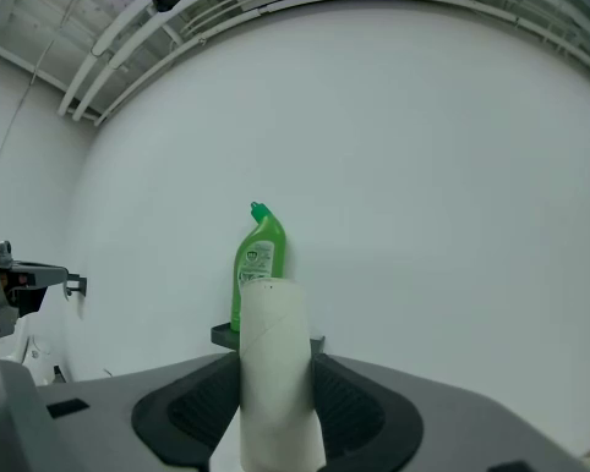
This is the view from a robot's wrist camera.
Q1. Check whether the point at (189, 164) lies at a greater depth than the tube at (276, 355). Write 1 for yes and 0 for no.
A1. 1

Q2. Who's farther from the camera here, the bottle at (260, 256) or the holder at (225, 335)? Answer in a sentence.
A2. Comparing the bottle at (260, 256) with the holder at (225, 335), the object at greater depth is the bottle.

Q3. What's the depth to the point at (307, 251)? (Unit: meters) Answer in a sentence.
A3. From where the picture was taken, the point at (307, 251) is about 0.333 meters away.

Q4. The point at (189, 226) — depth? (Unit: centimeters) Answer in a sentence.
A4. The point at (189, 226) has a depth from the camera of 42.8 centimeters.

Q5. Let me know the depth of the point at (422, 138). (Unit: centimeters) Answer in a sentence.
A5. The point at (422, 138) appears at a camera distance of 33.3 centimeters.

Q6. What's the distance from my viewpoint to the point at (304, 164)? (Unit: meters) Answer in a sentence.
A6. Seen from the camera, the point at (304, 164) lies at a depth of 0.382 meters.

